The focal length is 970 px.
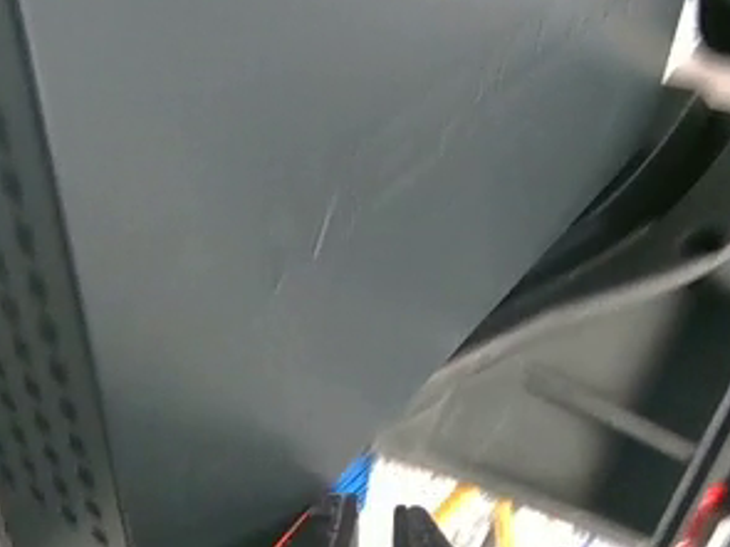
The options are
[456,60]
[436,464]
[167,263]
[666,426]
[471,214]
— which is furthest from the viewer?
[666,426]

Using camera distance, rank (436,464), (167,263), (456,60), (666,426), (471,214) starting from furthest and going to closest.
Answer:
(666,426) → (436,464) → (471,214) → (456,60) → (167,263)

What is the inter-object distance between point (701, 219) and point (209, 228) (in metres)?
0.135

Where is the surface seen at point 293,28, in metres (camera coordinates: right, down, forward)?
(-0.007, -0.022, 0.093)

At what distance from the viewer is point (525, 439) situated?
0.620 ft

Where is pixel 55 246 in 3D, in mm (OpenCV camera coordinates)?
(-25, -2, 79)

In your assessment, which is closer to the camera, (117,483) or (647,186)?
(117,483)

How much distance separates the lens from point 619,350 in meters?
0.199

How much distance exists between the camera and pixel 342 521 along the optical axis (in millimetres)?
128

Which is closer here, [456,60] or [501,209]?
[456,60]

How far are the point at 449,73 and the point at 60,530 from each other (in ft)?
0.238

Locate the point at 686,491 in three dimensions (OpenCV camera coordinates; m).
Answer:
(0.069, 0.046, 0.202)

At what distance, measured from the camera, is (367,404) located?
144 mm

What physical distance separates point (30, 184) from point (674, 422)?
162mm

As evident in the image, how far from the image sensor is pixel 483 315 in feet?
0.574

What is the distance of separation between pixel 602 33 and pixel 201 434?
10.7 cm

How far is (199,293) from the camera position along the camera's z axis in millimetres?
95

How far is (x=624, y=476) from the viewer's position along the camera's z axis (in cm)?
20.6

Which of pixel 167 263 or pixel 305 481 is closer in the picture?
pixel 167 263

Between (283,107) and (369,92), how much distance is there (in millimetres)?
17

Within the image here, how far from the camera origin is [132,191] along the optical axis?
82 millimetres

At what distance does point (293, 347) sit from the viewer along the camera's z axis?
11.6cm
